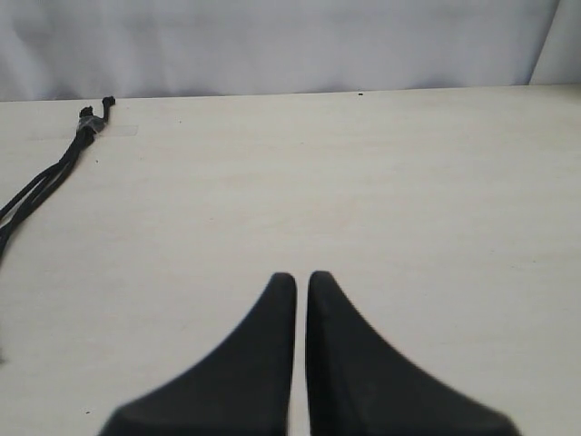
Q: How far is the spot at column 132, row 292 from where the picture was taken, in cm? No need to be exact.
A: 36
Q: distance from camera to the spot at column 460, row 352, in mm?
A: 314
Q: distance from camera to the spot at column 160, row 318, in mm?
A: 340
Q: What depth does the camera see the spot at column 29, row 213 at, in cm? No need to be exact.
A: 45
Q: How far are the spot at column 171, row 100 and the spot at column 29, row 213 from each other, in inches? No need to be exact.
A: 12
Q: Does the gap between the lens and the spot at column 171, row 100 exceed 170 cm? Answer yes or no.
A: no
